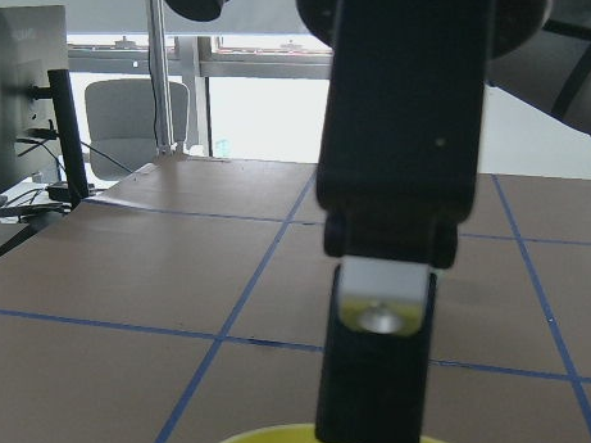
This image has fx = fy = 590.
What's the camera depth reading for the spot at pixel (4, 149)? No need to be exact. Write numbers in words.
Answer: One thousand eighty millimetres.
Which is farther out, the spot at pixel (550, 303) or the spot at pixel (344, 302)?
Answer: The spot at pixel (550, 303).
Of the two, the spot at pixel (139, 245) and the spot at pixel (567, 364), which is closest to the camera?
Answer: The spot at pixel (567, 364).
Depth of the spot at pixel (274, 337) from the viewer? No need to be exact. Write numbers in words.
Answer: Seven hundred seven millimetres.
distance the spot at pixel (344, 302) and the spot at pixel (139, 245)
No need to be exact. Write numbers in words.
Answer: Eight hundred seventy-eight millimetres.
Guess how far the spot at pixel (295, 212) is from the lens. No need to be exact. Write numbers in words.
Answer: One thousand one hundred ten millimetres.
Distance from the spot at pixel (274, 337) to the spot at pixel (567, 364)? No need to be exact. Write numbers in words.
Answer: Three hundred thirty-six millimetres.
